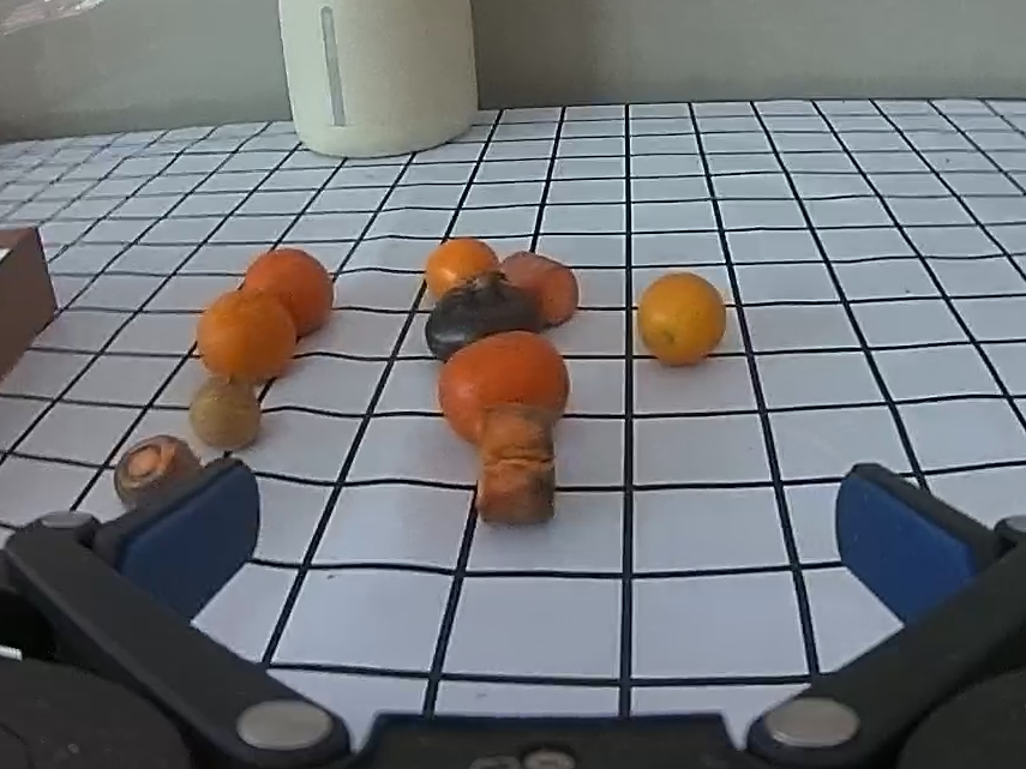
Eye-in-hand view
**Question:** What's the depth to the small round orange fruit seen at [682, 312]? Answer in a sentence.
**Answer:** The camera sees the small round orange fruit seen at [682, 312] at a depth of 325 millimeters.

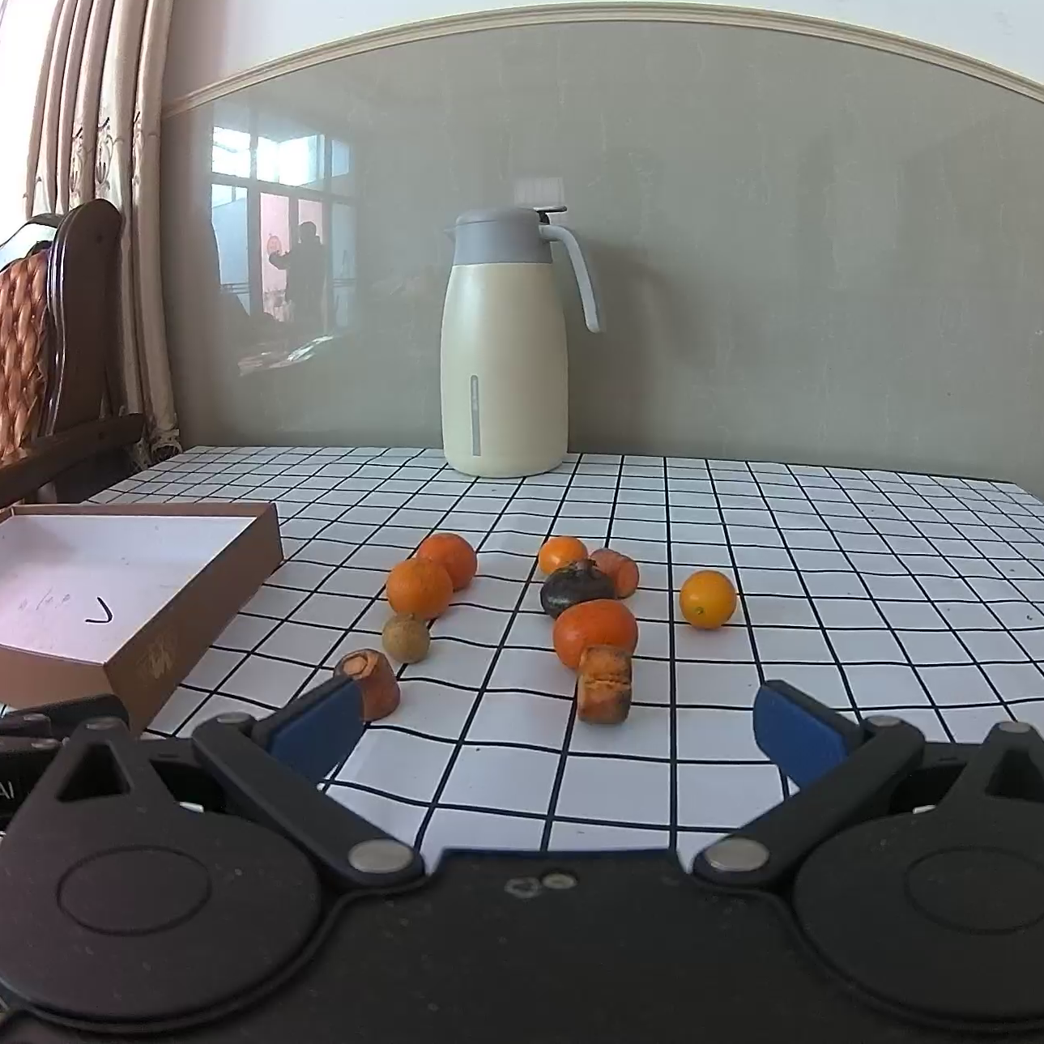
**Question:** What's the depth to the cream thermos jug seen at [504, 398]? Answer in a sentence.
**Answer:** The camera sees the cream thermos jug seen at [504, 398] at a depth of 569 millimeters.

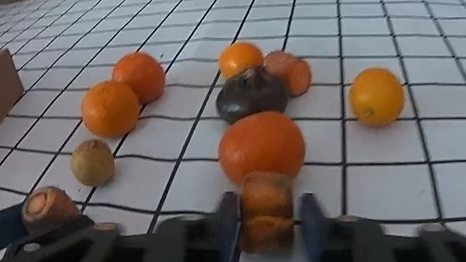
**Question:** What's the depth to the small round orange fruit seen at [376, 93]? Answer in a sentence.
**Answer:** The camera sees the small round orange fruit seen at [376, 93] at a depth of 214 millimeters.

